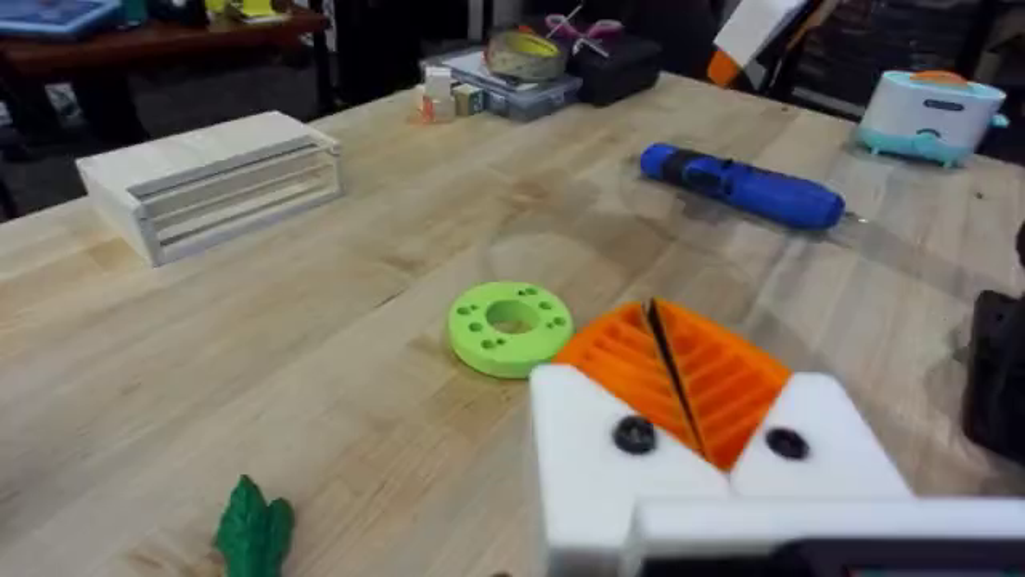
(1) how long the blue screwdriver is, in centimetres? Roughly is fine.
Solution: 20 cm
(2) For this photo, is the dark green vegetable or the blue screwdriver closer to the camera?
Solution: the dark green vegetable
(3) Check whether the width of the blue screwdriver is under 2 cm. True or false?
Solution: false
